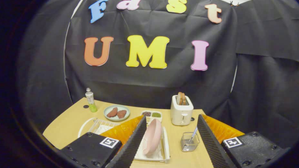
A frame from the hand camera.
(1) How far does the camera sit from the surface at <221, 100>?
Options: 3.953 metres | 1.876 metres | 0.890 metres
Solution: 0.890 metres
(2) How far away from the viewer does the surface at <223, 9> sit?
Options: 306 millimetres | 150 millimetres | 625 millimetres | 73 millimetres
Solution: 625 millimetres
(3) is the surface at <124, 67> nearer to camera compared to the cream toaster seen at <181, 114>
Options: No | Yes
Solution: No
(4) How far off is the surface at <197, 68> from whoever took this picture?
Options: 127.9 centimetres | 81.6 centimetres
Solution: 81.6 centimetres
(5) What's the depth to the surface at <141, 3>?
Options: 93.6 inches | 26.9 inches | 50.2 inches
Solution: 26.9 inches
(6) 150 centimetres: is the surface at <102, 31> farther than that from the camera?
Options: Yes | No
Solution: No
